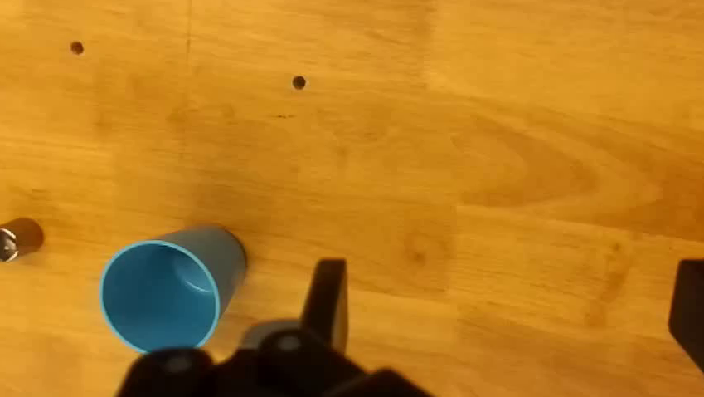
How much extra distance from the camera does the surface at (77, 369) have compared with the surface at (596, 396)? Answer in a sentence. The surface at (77, 369) sits deeper in the scene than the surface at (596, 396), by 0.068 m.
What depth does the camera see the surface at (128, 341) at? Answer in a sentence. The estimated depth of the surface at (128, 341) from the camera is 0.392 m.
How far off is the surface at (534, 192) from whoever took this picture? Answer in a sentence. The range from the camera to the surface at (534, 192) is 0.411 m.
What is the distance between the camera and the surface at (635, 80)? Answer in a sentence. The distance from the camera to the surface at (635, 80) is 0.385 m.
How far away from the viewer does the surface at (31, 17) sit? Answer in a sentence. The camera sees the surface at (31, 17) at a depth of 0.447 m.
